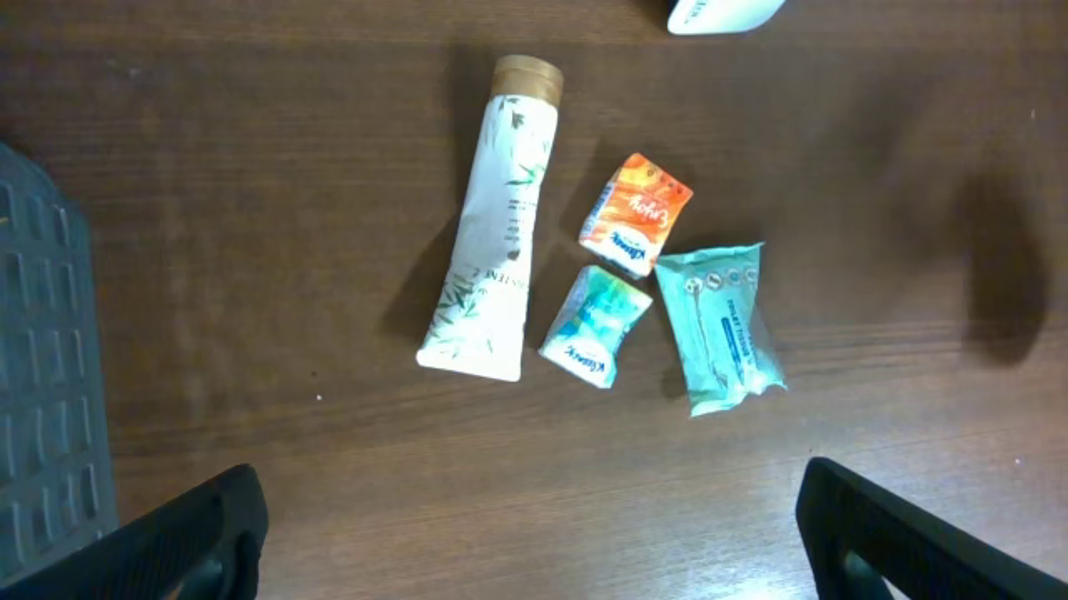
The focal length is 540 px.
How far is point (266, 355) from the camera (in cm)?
35.2
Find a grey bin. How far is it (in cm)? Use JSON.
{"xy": [57, 484], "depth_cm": 26.4}
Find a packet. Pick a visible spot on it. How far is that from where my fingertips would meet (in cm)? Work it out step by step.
Where the fingertips would meet: at (530, 493), depth ≈ 9.5 cm
Packet: at (706, 277), depth ≈ 38.6 cm
Ahead = object depth - fingertip depth = 38.6 - 9.5 = 29.1 cm
Right of the fingertips ≈ 12.3 cm
Down from the fingertips ≈ -5.1 cm
Total distance = sqrt(ahead^2 + right^2 + down^2) = sqrt(29.1^2 + 12.3^2 + (-5.1)^2) = 32.0 cm
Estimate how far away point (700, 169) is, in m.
0.43
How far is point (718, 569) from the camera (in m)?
0.41
